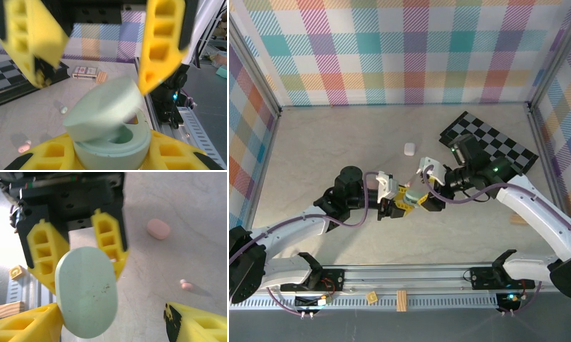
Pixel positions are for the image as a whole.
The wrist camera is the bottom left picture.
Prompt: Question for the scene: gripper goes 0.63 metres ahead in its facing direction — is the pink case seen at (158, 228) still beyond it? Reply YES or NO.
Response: NO.

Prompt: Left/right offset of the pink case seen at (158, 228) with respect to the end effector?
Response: Right by 11.5 centimetres.

